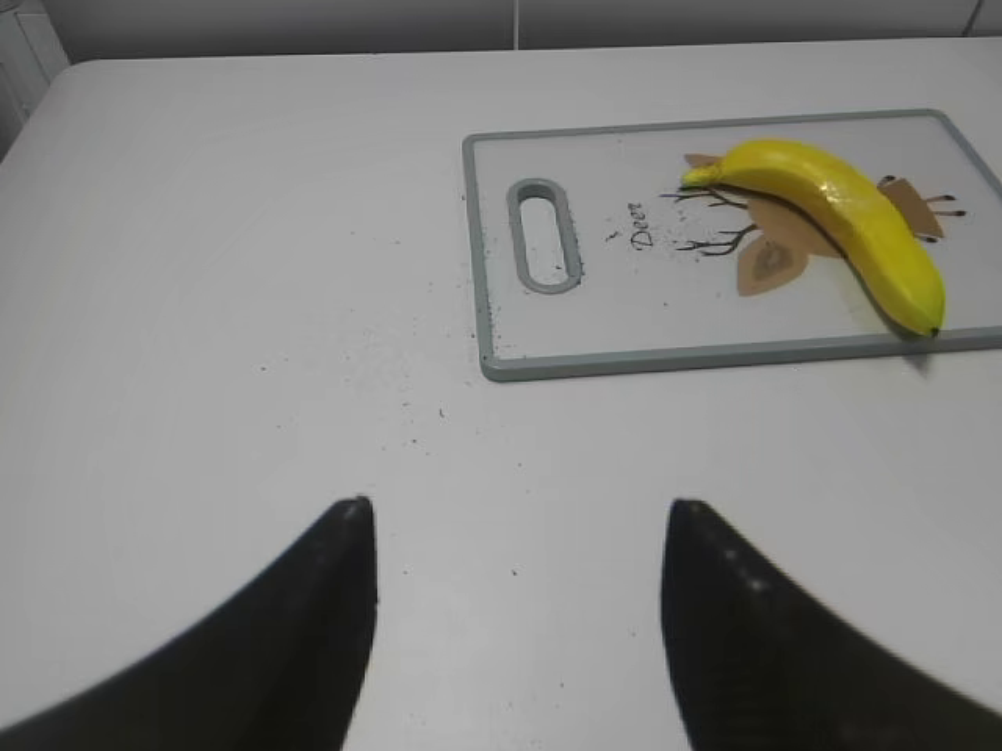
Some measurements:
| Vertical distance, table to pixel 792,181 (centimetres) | 3.1 |
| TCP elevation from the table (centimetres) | 22.9 |
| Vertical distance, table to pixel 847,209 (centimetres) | 3.6 |
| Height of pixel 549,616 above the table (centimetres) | 0.0 |
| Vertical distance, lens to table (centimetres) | 34.2 |
